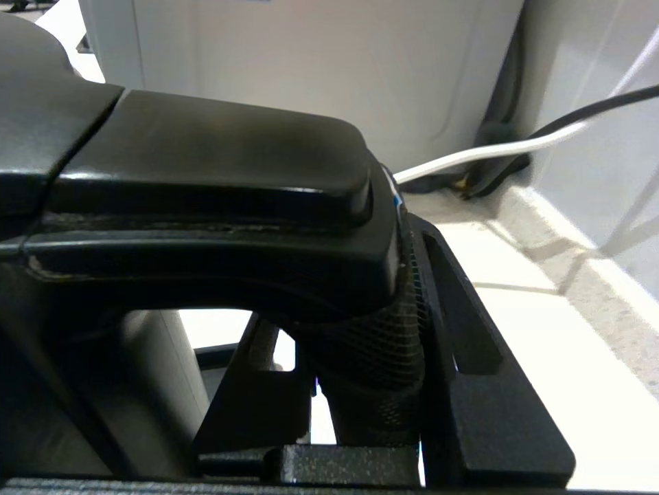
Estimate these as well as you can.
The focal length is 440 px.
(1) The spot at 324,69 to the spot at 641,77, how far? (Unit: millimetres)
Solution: approximately 233 millimetres
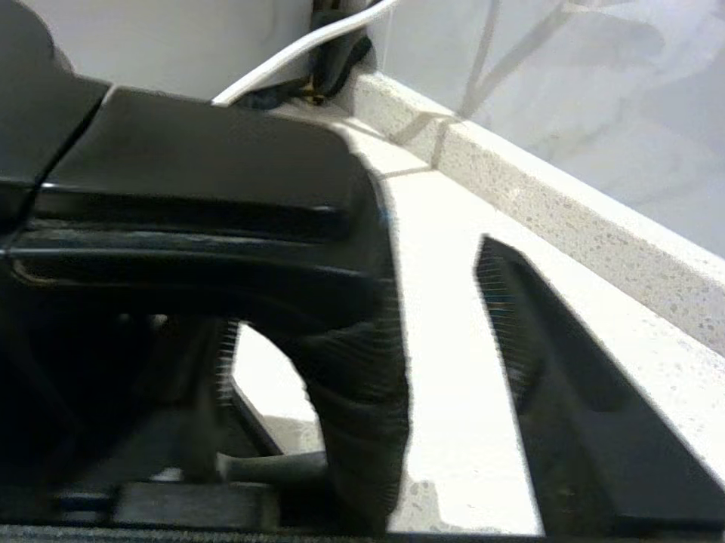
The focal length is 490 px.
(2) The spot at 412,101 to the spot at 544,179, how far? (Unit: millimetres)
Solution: approximately 143 millimetres
